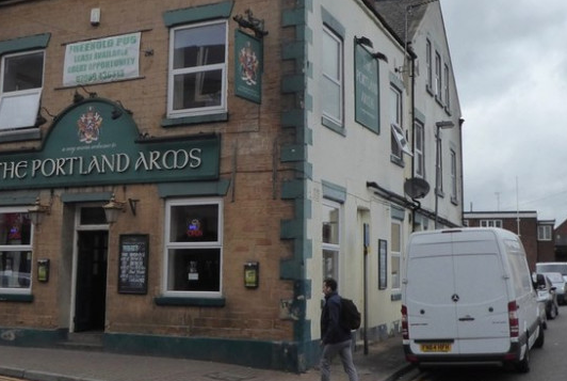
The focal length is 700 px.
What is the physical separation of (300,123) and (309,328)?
372 centimetres

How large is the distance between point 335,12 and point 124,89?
15.6ft

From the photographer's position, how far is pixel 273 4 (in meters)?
13.5

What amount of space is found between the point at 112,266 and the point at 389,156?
785 centimetres

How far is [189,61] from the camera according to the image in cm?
1440

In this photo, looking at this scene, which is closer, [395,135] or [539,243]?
[395,135]

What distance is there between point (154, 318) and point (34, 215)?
379cm

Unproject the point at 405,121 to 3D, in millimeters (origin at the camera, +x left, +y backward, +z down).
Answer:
(-3591, -20315, -2042)

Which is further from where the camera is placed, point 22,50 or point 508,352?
point 22,50

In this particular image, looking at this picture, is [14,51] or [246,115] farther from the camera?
[14,51]

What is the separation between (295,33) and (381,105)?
211 inches

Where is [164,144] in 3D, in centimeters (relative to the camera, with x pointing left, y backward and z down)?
(234, -1408, -92)

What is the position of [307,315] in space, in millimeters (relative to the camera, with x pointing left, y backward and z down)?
(-437, -12504, 2221)

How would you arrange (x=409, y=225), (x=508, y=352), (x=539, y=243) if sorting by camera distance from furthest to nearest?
(x=539, y=243)
(x=409, y=225)
(x=508, y=352)

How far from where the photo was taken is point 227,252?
1321cm

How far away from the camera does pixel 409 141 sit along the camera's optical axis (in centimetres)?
2031

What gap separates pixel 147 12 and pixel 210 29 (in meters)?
1.60

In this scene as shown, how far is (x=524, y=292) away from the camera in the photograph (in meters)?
12.9

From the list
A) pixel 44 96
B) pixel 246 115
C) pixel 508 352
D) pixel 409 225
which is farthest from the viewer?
pixel 409 225

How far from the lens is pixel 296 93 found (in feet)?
42.7

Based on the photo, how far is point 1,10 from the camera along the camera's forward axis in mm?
16995

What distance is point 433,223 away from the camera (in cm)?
2360

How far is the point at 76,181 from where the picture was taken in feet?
49.6
